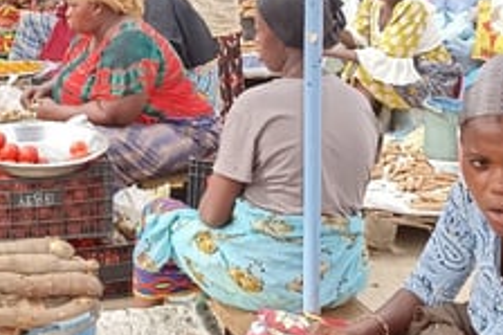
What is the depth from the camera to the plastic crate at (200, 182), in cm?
515.2
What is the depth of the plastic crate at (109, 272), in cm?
482.0
